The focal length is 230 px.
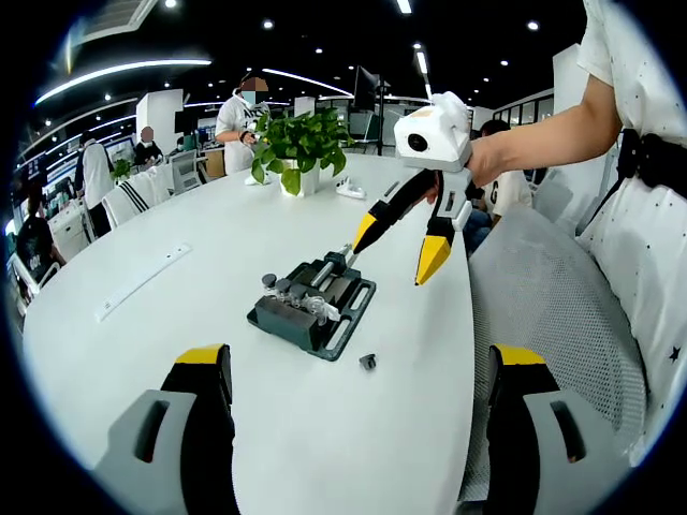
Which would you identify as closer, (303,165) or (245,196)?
(303,165)

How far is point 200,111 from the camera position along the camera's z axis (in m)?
4.059

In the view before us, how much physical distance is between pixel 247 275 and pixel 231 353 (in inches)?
6.43

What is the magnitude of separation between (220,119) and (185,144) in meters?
2.505

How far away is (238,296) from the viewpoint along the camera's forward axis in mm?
317

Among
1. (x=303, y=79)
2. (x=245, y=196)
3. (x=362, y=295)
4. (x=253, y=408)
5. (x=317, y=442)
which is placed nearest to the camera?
(x=317, y=442)

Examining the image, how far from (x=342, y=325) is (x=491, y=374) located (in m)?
0.217

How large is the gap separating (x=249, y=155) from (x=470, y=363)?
1.667 m

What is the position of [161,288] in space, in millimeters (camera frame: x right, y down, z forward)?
(-362, 69, 307)

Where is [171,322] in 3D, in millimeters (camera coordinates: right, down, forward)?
(-279, 109, 248)

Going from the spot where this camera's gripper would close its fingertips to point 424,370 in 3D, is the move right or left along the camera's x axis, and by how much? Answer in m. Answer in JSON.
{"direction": "right", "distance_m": 0.077}

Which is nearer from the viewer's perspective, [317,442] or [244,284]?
[317,442]

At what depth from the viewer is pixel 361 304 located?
1.024ft

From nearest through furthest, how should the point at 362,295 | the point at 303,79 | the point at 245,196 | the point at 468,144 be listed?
the point at 468,144
the point at 362,295
the point at 245,196
the point at 303,79

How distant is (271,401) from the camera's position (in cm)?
18.3

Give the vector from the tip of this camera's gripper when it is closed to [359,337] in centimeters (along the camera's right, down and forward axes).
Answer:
(0.3, 4.9, 15.3)

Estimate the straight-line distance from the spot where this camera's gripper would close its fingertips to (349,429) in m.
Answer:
0.122

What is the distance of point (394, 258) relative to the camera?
43.0 cm

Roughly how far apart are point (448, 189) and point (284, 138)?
0.576 meters

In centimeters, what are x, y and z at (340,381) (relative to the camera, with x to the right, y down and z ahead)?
(-1.4, 14.0, 21.4)

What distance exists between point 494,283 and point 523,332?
121 millimetres

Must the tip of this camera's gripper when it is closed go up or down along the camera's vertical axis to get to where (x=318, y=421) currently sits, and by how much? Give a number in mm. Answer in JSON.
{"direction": "down", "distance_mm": 106}

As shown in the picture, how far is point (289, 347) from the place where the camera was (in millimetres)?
249

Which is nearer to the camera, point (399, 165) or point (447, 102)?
point (447, 102)

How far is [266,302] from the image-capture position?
0.251 m

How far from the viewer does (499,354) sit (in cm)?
8.4

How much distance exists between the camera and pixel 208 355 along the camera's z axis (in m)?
0.078
